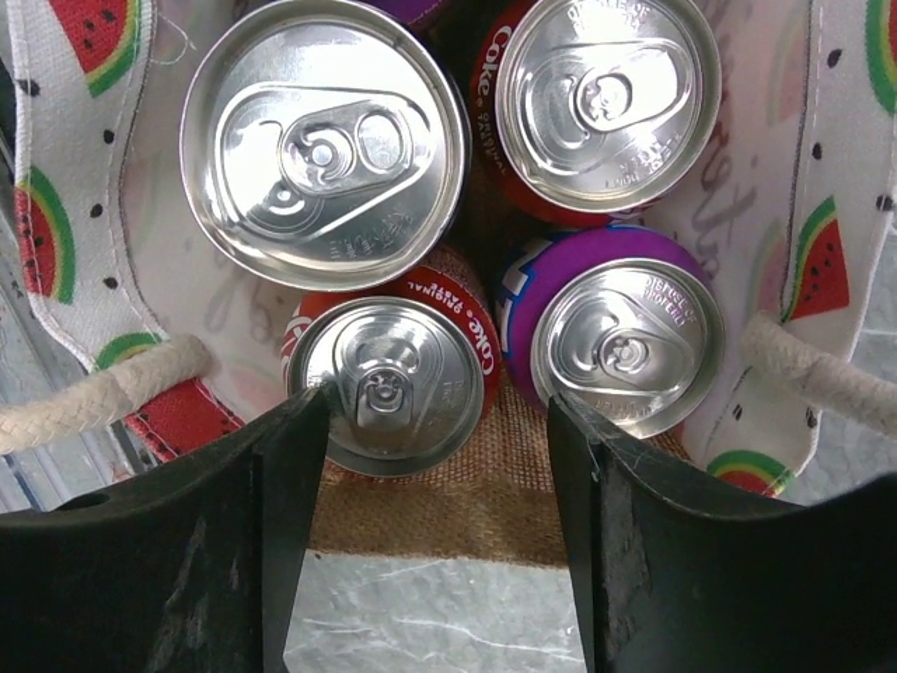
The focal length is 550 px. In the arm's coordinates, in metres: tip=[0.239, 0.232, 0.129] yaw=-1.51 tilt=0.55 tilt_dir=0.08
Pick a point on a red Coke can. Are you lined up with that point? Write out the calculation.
Red Coke can: at (394, 382)
Where the gripper would land: (447, 394)
Error right in the picture ~ -0.013 m
Error up in the picture ~ 0.006 m
Picture right, in the arm's axes = (cos(yaw), sin(yaw)) = (cos(-1.51), sin(-1.51)) = (0.061, -0.998)
Picture up, in the arm's axes = (-sin(yaw), cos(yaw)) = (0.998, 0.061)
Move = error right * picture right + error up * picture up = -0.013 * (0.061, -0.998) + 0.006 * (0.998, 0.061) = (0.005, 0.013) m
New position = tip + move = (0.239, 0.232) + (0.005, 0.013) = (0.244, 0.245) m
Distance to move = sqrt(0.005**2 + 0.013**2) = 0.014 m
Lined up (within 0.02 m)? 0.014 < 0.02, so yes
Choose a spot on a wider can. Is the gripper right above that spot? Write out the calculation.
Wider can: at (325, 140)
Where the gripper would land: (447, 394)
Error right in the picture ~ -0.021 m
Error up in the picture ~ 0.064 m
Picture right, in the arm's axes = (cos(yaw), sin(yaw)) = (cos(-1.51), sin(-1.51)) = (0.061, -0.998)
Picture up, in the arm's axes = (-sin(yaw), cos(yaw)) = (0.998, 0.061)
Move = error right * picture right + error up * picture up = -0.021 * (0.061, -0.998) + 0.064 * (0.998, 0.061) = (0.063, 0.025) m
New position = tip + move = (0.239, 0.232) + (0.063, 0.025) = (0.302, 0.257) m
Distance to move = sqrt(0.063**2 + 0.025**2) = 0.068 m
Lined up (within 0.02 m)? 0.068 >= 0.02, so no
